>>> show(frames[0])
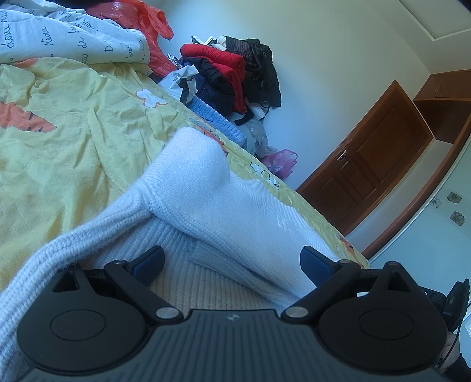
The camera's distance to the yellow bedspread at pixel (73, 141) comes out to 0.15 metres.
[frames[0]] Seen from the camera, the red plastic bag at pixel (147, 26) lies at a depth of 0.55 metres.
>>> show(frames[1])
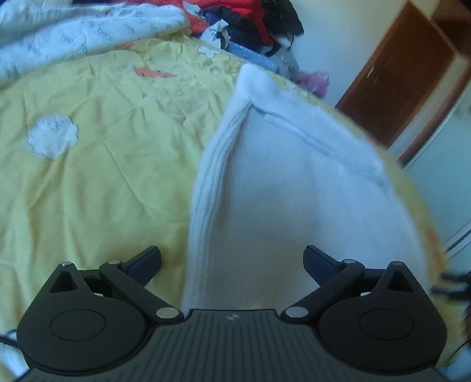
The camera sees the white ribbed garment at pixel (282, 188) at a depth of 0.24 metres.
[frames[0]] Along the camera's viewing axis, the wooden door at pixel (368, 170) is 2.08 metres out.
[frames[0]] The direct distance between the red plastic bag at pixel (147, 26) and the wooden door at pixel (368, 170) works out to 2.38 metres.
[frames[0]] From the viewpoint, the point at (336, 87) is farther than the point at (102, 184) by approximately 1.70 metres.
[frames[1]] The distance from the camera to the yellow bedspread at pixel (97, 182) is 0.15 metres.
